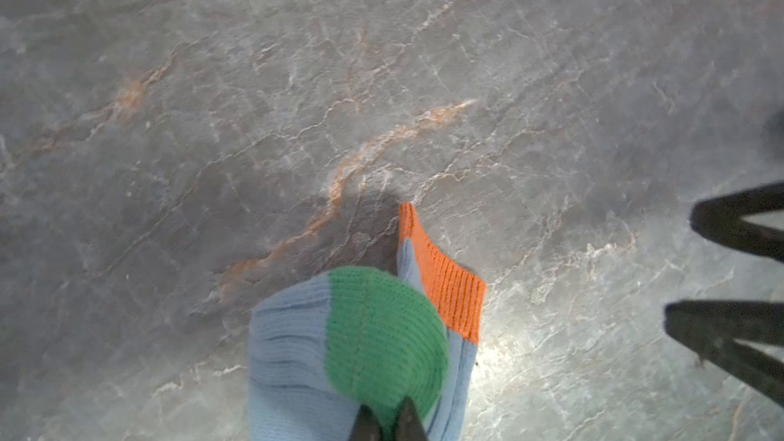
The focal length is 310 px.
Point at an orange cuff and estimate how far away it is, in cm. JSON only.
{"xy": [455, 288], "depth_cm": 17.5}
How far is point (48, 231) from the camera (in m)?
0.15
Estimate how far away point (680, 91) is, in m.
0.20
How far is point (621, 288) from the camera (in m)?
0.20
